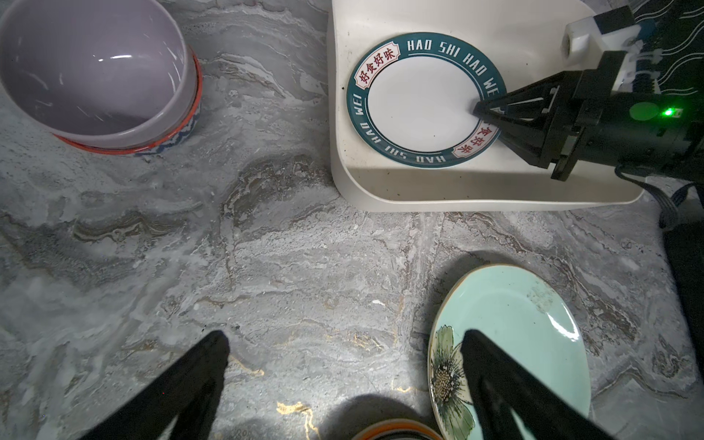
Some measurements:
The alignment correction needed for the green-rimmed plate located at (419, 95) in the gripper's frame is 9.9 cm right and 6.4 cm up.
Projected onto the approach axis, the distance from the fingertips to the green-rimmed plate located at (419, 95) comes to 28.9 cm.
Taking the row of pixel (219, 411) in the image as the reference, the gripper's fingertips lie above it.
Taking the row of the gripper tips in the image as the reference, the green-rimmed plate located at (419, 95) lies above it.
